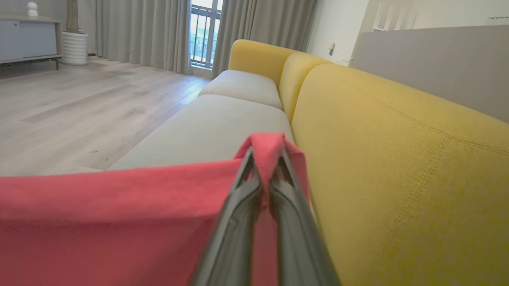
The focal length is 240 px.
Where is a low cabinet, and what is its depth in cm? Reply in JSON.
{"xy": [4, 41], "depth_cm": 177.0}
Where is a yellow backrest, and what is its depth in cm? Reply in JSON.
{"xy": [412, 156], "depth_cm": 37.8}
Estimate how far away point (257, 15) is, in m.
3.155
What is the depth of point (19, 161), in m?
1.027
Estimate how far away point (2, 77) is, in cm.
190.4
